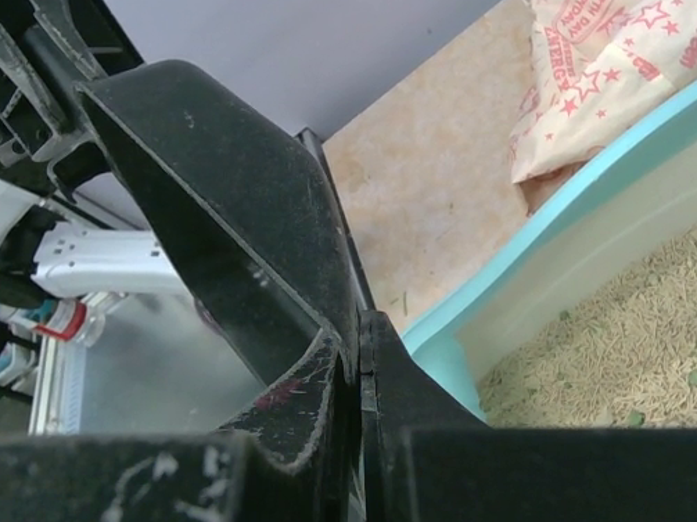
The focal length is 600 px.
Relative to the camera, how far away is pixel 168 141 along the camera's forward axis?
143 mm

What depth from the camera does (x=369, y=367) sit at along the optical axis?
0.106 metres

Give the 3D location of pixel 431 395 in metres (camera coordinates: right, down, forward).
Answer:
(0.013, 0.020, 0.090)

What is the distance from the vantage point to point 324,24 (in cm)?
74.4

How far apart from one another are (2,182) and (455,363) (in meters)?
0.358

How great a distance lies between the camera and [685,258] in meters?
0.421

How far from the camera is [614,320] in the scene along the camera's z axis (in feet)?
1.432

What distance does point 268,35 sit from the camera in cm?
73.9

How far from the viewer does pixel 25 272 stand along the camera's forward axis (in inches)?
22.50

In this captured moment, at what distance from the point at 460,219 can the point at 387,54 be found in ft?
1.025

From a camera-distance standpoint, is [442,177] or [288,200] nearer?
[288,200]

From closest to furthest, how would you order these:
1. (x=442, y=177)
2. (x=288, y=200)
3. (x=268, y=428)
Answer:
1. (x=268, y=428)
2. (x=288, y=200)
3. (x=442, y=177)

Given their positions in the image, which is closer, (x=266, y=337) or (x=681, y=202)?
(x=266, y=337)

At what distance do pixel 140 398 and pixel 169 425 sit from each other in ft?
0.285

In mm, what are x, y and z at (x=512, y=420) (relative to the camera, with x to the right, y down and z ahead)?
(126, 122, 458)

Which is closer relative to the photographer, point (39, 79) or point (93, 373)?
point (39, 79)

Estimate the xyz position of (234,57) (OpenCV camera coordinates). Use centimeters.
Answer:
(-14.2, -25.6, 75.0)

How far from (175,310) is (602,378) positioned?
587 millimetres

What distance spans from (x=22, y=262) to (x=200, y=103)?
0.496m

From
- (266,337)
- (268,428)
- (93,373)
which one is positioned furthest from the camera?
(93,373)

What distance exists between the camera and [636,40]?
0.422 metres

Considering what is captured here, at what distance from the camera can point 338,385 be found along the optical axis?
99 millimetres

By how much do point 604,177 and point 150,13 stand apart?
564 mm
